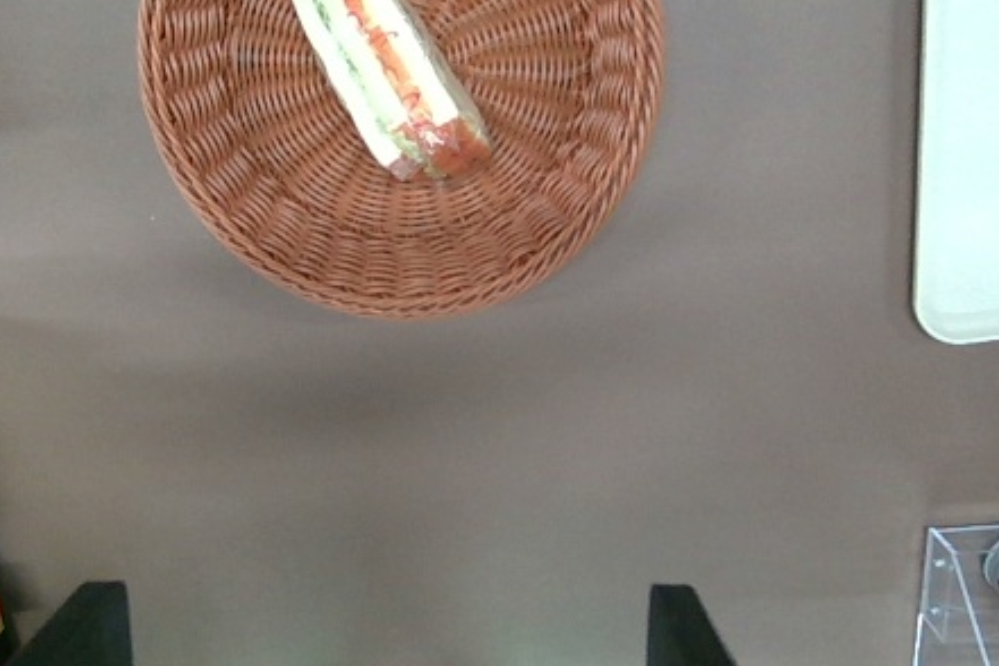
[request] Is the fingertip distance to the sandwich shorter than 60 centimetres? Reply YES or NO.
[reply] YES
[request] Is the fingertip distance to the round reddish-brown basket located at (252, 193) shorter than 30 centimetres? Reply YES or NO.
[reply] NO
